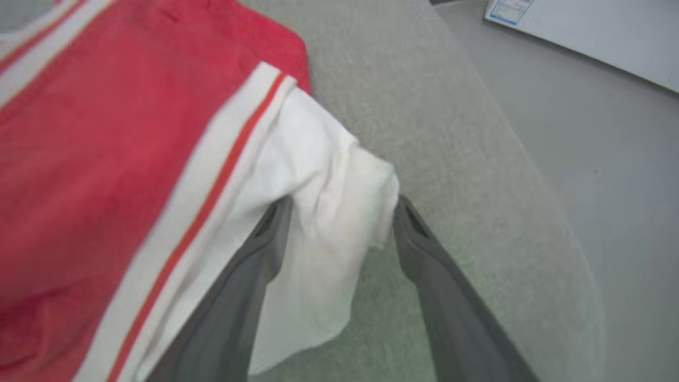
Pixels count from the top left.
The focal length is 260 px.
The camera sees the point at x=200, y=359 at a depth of 5 cm.
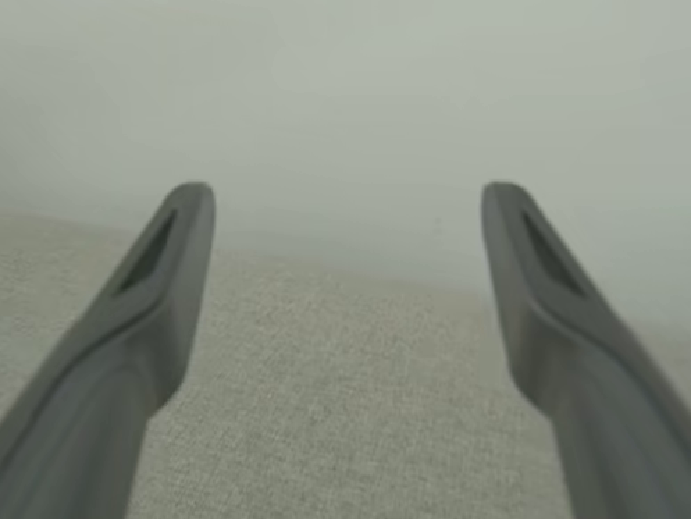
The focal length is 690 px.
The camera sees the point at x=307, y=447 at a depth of 26 cm.
